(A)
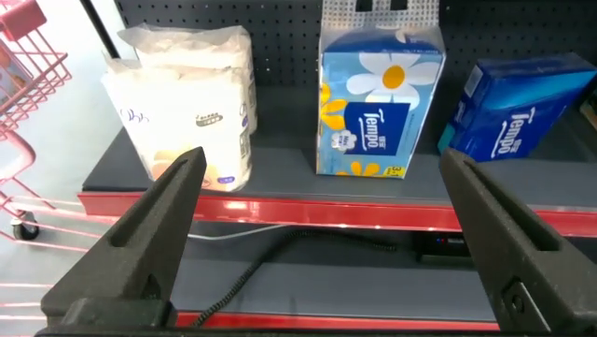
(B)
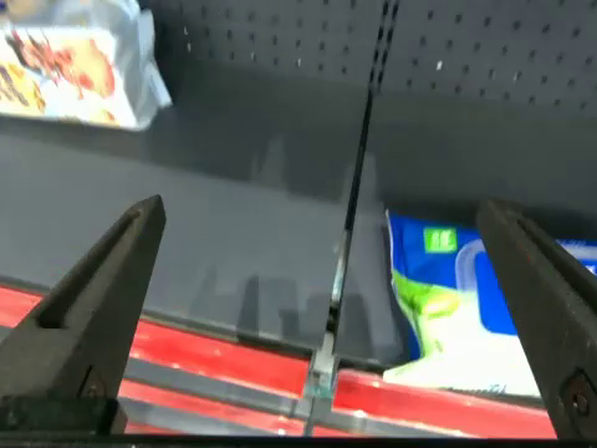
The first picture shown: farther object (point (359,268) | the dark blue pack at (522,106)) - point (359,268)
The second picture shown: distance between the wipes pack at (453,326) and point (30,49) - 15.3 inches
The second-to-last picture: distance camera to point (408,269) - 30.7 inches
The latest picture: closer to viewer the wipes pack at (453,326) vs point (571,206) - the wipes pack at (453,326)
